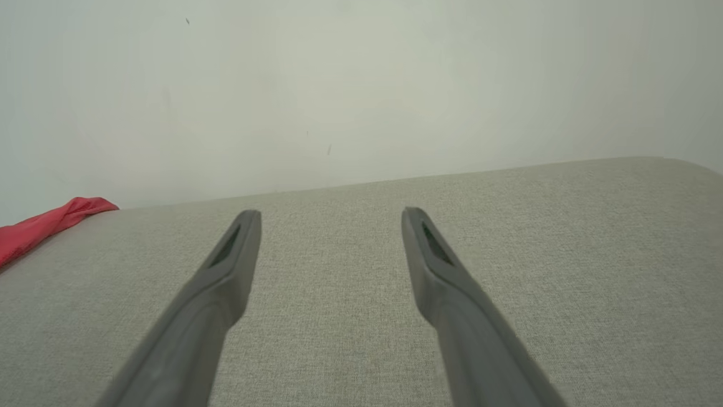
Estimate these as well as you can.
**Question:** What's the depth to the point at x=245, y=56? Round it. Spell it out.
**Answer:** fifty-seven centimetres

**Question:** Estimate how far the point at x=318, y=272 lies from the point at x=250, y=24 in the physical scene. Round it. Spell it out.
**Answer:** forty-four centimetres

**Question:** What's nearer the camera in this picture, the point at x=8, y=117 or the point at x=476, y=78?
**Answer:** the point at x=476, y=78

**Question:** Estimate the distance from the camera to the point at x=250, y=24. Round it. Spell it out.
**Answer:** fifty-five centimetres

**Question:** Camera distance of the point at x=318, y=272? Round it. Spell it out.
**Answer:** thirty-one centimetres

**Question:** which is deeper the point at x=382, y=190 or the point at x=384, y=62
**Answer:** the point at x=384, y=62

